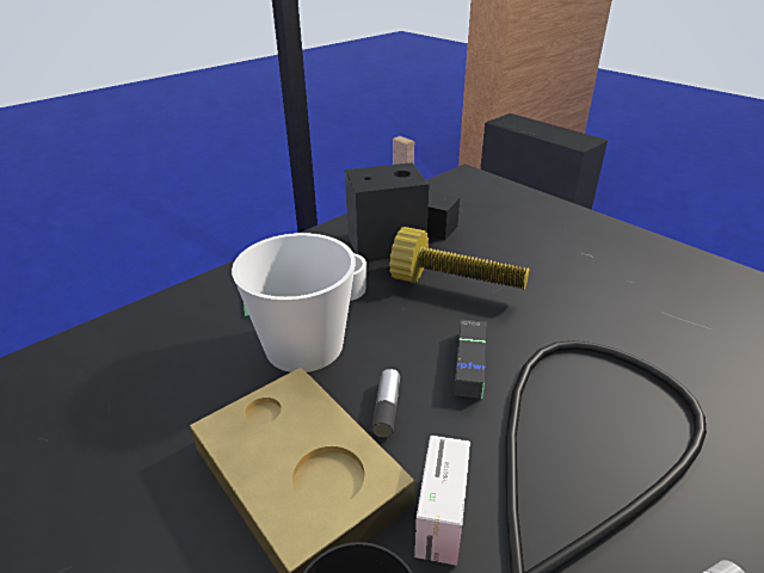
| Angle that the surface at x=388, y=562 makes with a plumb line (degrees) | 1 |
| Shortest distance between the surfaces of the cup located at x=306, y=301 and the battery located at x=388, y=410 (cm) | 4 |
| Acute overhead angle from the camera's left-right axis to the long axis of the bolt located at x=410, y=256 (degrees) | 23 |
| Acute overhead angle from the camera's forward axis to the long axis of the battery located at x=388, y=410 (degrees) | 7 |
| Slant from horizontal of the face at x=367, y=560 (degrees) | 89 |
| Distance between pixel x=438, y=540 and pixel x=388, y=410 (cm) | 10 |
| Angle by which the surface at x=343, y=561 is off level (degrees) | 89 |
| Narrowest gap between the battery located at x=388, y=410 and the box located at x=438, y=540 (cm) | 4 |
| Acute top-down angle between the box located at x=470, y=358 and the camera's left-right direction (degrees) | 80 |
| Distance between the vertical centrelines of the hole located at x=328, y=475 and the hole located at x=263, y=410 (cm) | 7 |
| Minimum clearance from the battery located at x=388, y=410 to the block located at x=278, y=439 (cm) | 1 |
